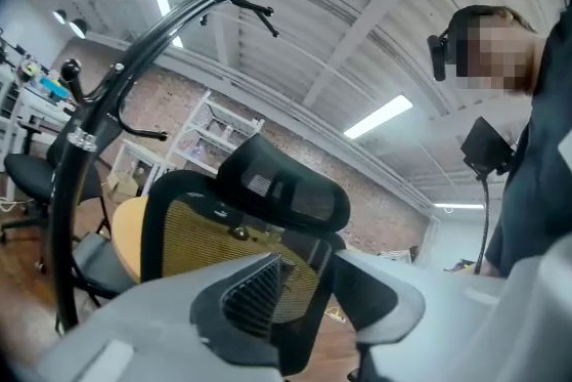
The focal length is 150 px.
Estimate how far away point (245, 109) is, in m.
2.857
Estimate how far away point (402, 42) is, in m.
1.207
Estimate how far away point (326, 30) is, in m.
1.487
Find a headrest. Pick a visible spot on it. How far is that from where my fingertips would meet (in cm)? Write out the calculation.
Where the fingertips would meet: pixel (313, 243), depth ≈ 11.0 cm
Headrest: pixel (267, 183), depth ≈ 33.3 cm
Forward = object depth − fingertip depth = 33.3 − 11.0 = 22.3 cm
Right of the fingertips ≈ -8.4 cm
Down from the fingertips ≈ -2.9 cm
Straight-line distance = √(forward² + right² + down²) = √(22.3² + (-8.4)² + (-2.9)²) = 24.0 cm
